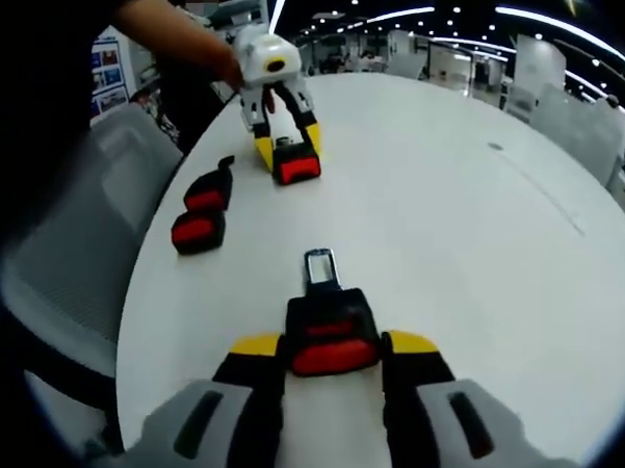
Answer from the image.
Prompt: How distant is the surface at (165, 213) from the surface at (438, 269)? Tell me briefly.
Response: The distance of the surface at (438, 269) from the surface at (165, 213) is about 323 mm.

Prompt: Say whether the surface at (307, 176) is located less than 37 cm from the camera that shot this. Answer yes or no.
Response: yes

